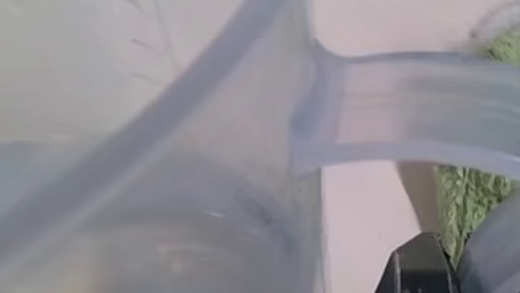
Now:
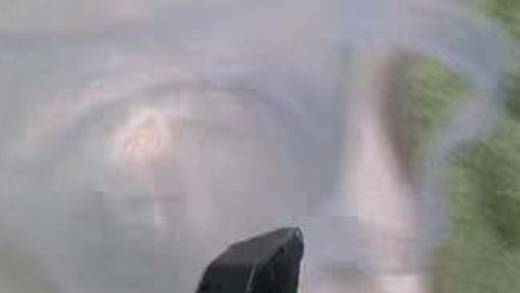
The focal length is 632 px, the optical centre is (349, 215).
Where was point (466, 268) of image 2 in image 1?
out of view
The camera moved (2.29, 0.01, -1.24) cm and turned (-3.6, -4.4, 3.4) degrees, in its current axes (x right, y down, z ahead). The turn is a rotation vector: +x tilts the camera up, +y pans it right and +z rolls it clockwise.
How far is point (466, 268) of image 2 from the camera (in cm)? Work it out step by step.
In image 1: out of view, so can't triangulate
Depth by eye ≈ 15.9 cm
